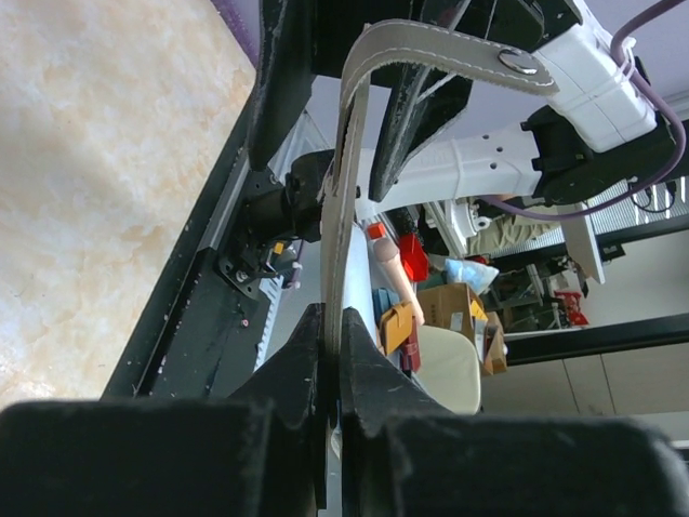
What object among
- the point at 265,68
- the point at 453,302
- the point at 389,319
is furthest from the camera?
the point at 453,302

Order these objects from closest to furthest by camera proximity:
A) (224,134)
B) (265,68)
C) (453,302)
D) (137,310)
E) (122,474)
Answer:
(122,474)
(265,68)
(137,310)
(224,134)
(453,302)

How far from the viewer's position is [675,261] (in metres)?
4.45

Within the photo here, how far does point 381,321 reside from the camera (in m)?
0.83

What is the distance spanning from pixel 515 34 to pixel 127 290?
353mm

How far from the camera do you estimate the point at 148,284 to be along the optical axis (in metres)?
0.42

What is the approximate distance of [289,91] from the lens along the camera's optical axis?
7.06 inches

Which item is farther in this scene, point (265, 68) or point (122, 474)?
point (265, 68)

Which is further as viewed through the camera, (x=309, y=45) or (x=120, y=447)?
(x=309, y=45)

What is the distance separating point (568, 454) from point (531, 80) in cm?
9.3

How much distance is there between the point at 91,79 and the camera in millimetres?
417

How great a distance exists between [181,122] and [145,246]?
0.17 meters

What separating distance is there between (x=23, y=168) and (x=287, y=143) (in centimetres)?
42.9

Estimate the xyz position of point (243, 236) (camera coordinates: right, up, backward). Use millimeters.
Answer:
(-119, 26, -549)

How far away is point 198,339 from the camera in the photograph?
0.46m

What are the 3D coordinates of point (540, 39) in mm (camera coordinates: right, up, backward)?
(117, 131, -281)

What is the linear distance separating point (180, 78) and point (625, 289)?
5034 mm

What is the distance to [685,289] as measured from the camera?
4.26m

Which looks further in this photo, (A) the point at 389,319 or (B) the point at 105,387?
(A) the point at 389,319

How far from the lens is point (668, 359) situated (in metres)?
3.29

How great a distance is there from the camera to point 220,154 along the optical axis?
0.57 m

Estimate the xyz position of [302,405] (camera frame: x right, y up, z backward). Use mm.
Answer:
(-7, -23, -72)

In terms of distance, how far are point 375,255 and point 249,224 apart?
42.4cm
